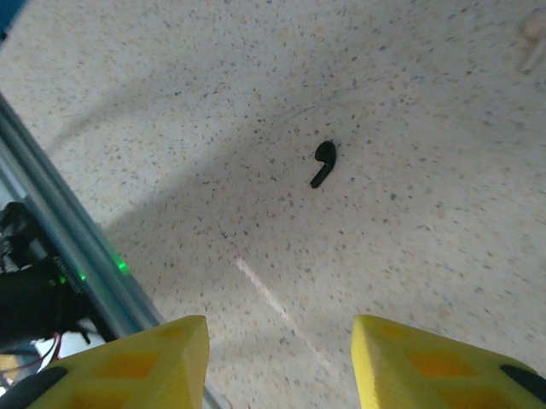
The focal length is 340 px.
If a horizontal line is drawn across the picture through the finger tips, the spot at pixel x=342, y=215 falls above it.
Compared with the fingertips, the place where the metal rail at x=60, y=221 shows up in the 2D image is higher.
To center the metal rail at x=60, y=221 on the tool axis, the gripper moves 20.3 cm to the left and 7.8 cm down.
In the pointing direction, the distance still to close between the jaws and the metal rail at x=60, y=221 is 20.5 cm.
